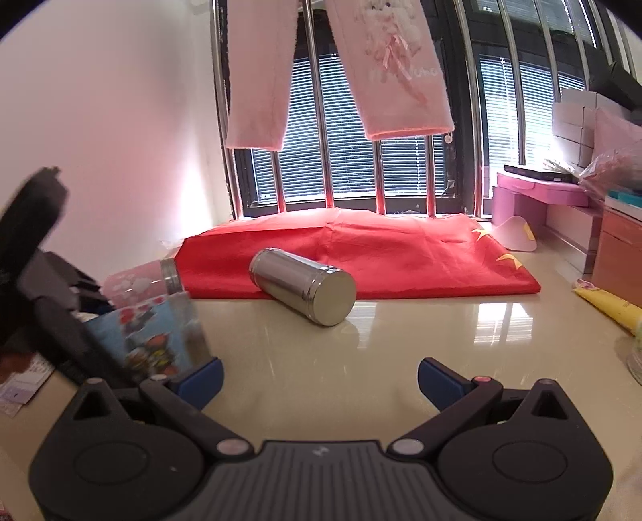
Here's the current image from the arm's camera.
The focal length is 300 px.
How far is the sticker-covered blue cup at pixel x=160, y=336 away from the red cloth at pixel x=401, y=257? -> Around 15.0 inches.
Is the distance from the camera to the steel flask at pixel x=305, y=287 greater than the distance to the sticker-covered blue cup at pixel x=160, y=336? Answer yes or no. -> yes
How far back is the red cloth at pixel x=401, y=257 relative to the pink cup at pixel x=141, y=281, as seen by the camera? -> Around 5.3 inches, I think.
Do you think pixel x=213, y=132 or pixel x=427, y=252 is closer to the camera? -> That's pixel x=427, y=252.
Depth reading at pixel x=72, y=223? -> 15.9 inches, roughly.
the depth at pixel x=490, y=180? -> Pixel x=490, y=180 sits about 27.1 inches away.
